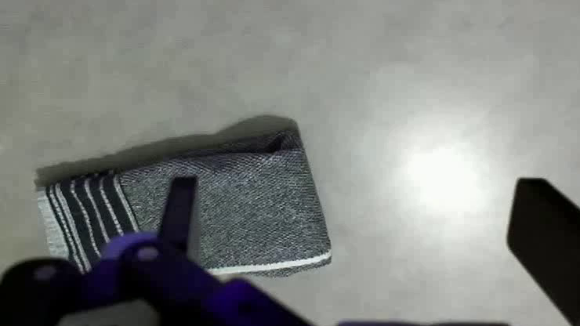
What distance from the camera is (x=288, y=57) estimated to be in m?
0.606

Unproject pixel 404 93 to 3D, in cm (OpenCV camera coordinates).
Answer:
(11.9, -7.3, 61.1)

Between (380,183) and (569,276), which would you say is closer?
(569,276)

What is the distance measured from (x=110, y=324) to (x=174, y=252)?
18mm

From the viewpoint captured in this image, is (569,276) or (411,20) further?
(411,20)

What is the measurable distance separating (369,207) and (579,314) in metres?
0.525

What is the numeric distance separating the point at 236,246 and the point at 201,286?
552 mm

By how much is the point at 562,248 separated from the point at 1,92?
2.175 ft

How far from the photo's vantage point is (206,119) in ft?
2.100

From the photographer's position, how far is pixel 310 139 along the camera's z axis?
637 mm

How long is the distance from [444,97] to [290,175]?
0.180 meters

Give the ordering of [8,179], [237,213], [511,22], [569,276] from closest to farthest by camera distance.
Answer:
[569,276] < [511,22] < [237,213] < [8,179]

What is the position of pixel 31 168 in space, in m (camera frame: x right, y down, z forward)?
(-0.317, 0.007, 0.687)

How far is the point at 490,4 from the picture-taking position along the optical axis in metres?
0.572

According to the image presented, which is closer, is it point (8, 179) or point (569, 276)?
point (569, 276)

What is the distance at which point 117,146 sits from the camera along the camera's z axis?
0.664 metres

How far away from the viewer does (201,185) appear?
62.2cm

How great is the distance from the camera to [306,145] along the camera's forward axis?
64.0 cm

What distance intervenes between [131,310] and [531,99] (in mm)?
570

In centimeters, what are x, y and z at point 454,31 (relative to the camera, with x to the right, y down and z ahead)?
(16.5, -13.2, 58.4)

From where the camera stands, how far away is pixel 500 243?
66.0 centimetres

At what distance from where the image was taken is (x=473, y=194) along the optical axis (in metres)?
0.644

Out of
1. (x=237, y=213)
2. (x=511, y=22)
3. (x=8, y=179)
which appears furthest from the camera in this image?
(x=8, y=179)
